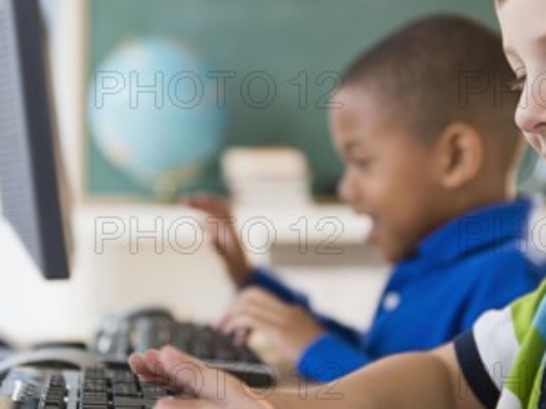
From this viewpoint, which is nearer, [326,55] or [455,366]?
[455,366]

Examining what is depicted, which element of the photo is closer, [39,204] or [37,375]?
[37,375]

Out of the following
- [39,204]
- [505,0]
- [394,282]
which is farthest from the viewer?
[394,282]

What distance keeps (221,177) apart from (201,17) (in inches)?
20.5

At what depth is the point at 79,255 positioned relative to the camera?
12.5 ft

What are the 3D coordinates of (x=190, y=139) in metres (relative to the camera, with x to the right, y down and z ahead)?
(-0.26, -0.20, 3.73)

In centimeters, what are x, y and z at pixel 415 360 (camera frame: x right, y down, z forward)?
(12, 13, 101)

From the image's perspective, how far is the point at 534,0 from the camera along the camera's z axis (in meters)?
0.88

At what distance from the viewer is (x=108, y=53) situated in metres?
3.83

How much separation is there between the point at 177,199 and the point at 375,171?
6.45ft

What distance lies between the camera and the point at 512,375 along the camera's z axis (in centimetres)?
98

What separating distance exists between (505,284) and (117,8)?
2561 mm

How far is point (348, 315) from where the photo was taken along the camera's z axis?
383 centimetres

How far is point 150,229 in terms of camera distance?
12.1ft

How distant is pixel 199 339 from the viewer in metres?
1.46

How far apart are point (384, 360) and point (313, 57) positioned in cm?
296

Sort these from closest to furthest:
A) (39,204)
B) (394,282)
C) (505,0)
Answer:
1. (505,0)
2. (39,204)
3. (394,282)

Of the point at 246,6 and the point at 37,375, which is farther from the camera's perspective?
the point at 246,6

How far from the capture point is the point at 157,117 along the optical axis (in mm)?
3706

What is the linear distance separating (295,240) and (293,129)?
1.32ft

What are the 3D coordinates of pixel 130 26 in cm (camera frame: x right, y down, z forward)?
(-46, -57, 384)

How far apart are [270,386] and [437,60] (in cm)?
81

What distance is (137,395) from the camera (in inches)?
32.2
